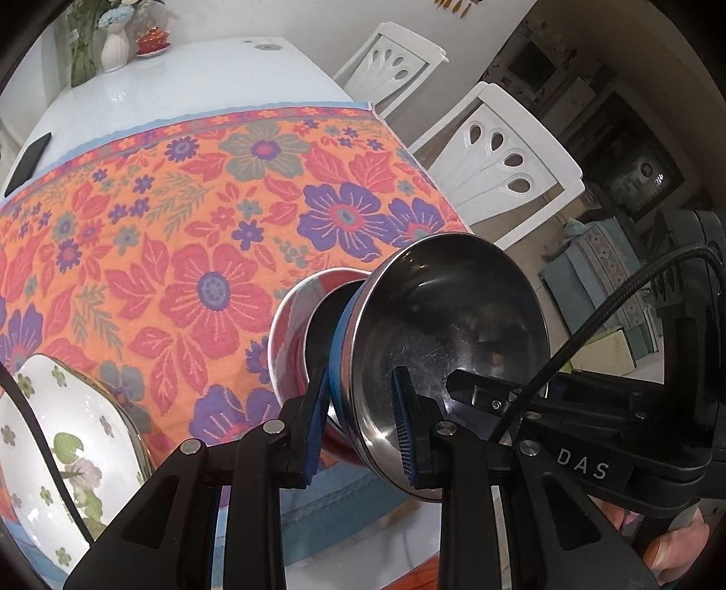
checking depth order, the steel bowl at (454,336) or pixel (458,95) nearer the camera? The steel bowl at (454,336).
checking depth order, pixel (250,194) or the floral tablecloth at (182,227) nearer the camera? The floral tablecloth at (182,227).
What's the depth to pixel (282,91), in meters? Approximately 0.405 m.
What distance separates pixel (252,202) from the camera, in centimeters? Approximately 26.9 cm.
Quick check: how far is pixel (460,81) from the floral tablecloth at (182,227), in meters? Approximately 1.591 m.
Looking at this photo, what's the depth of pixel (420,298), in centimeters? Approximately 15.0 cm.
